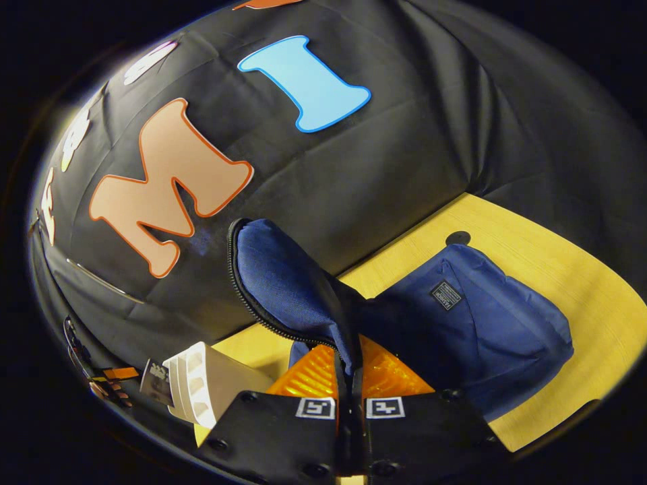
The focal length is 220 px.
the point at column 365, row 398 distance from viewpoint: 6 cm
the point at column 387, row 240–the point at column 449, row 169 distance: 23 cm
depth at the point at column 336, row 239: 44 cm
camera range to the point at column 498, row 129: 28 cm
the point at column 340, row 105 to the point at column 365, row 398 dist: 40 cm
the point at column 449, row 169 distance to camera: 38 cm
nearest pick (the point at column 387, row 240, the point at column 172, row 195): The point at column 172, row 195
